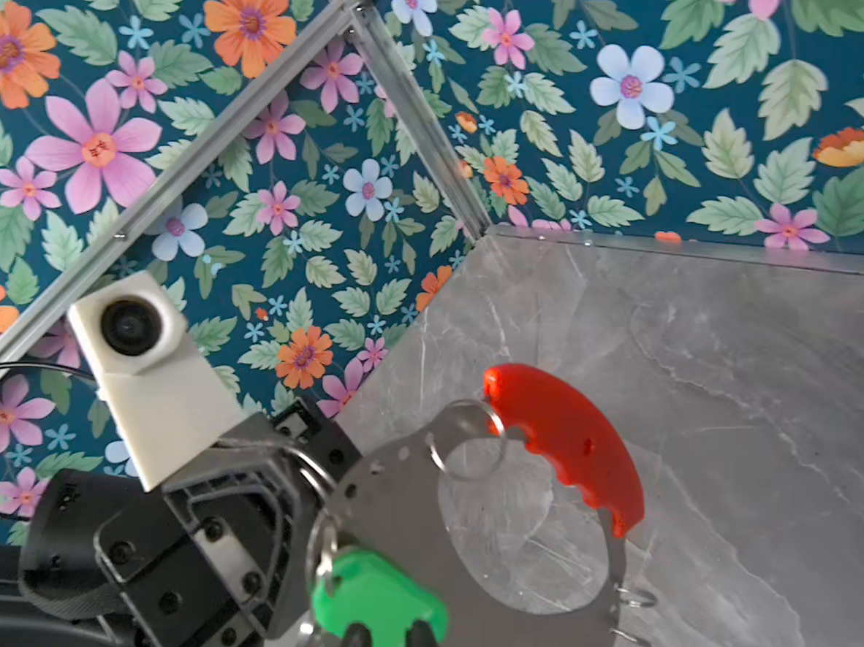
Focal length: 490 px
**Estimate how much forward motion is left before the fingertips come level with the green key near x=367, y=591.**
1.5 inches

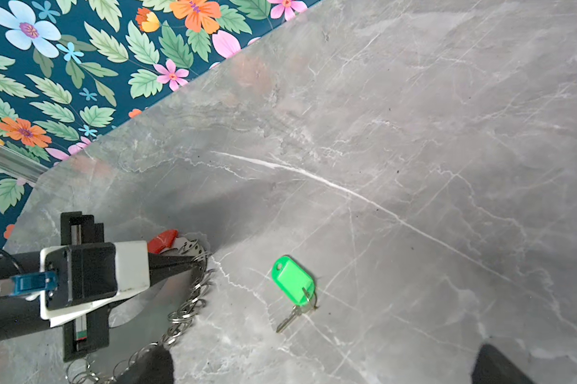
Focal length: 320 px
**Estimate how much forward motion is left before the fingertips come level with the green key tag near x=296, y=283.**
5.0 inches

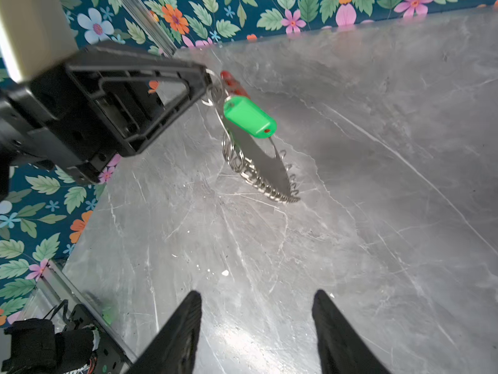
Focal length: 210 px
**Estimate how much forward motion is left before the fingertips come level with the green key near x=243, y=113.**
3.5 inches

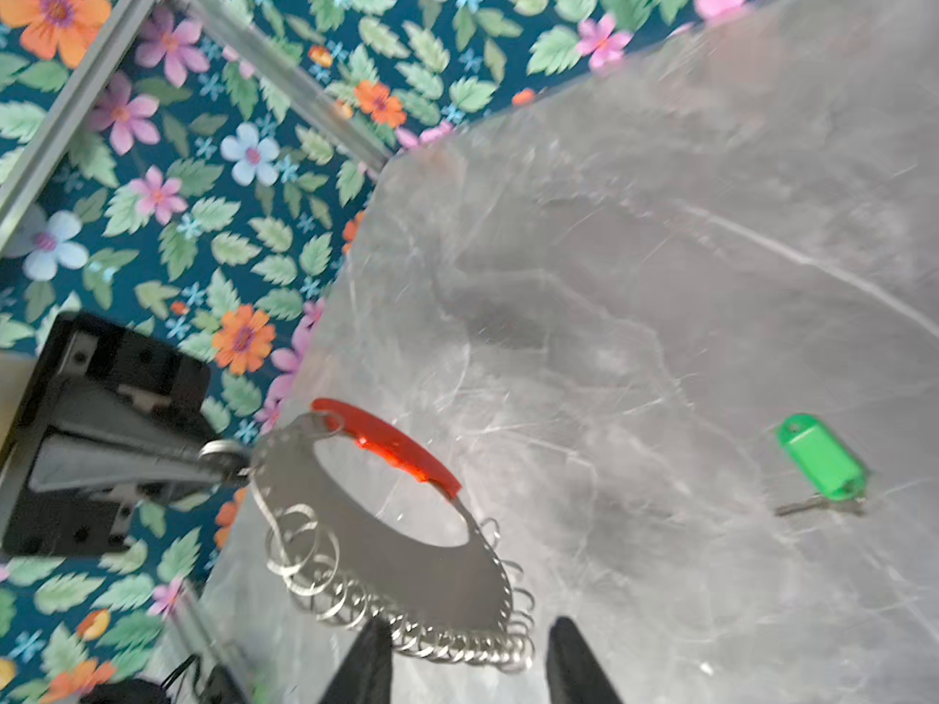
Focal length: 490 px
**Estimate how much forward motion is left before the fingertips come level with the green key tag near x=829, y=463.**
5.6 inches

